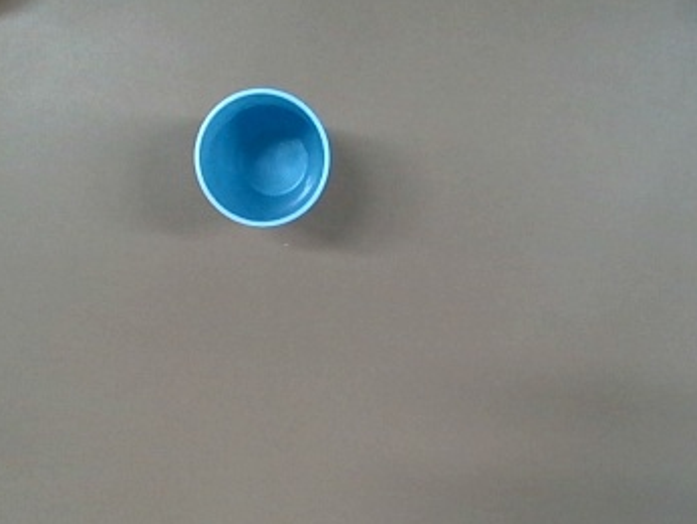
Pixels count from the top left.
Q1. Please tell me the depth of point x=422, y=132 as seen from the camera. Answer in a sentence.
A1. Looking through the camera, point x=422, y=132 is about 56.1 cm away.

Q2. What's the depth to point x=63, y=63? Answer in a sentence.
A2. Seen from the camera, point x=63, y=63 lies at a depth of 55.0 cm.

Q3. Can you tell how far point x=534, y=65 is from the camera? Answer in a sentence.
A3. The estimated depth of point x=534, y=65 from the camera is 55.9 cm.

